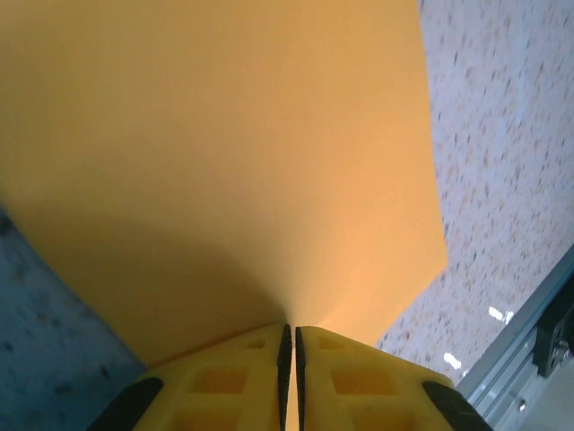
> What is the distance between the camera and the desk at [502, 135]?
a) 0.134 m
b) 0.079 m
a
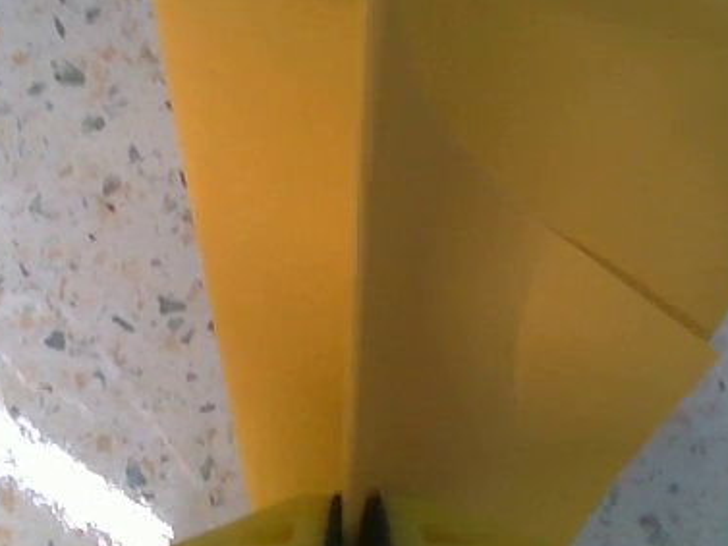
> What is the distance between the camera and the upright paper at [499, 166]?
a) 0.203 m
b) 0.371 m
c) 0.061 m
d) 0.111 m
d
